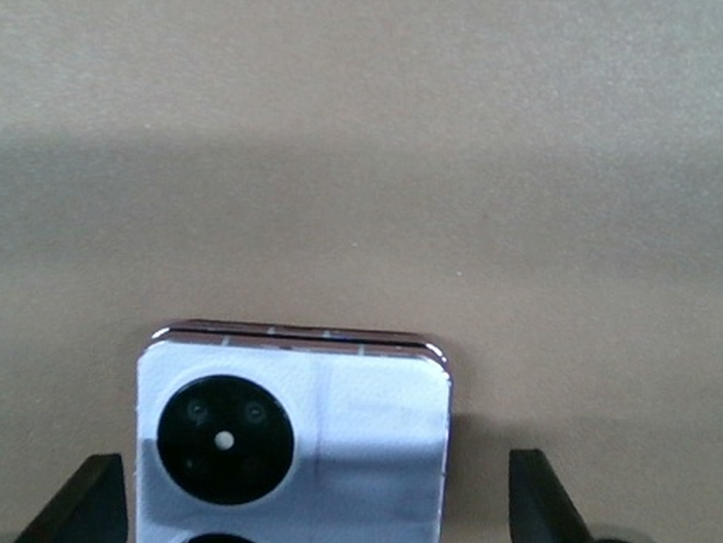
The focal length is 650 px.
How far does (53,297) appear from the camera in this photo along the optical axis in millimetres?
165

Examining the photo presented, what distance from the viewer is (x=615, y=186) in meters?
0.155

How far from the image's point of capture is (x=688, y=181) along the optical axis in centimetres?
15.4

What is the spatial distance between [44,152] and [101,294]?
38 mm

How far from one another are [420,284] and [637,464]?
73 mm

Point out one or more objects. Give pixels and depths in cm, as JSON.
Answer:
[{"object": "phone", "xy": [295, 476], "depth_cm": 15.3}]

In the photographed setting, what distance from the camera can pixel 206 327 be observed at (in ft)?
0.529

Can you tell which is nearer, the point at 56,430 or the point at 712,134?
the point at 712,134

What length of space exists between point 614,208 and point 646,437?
0.059 m

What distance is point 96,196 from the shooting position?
6.27 inches

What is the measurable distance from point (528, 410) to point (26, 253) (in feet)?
0.434

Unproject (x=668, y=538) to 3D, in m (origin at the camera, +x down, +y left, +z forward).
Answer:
(0.069, -0.079, 0.173)

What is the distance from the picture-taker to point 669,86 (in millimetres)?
150

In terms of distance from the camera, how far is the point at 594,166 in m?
0.154

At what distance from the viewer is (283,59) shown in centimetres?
15.1

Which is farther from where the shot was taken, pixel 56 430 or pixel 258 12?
pixel 56 430

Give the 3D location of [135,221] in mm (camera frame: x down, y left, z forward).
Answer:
(-12, 56, 160)
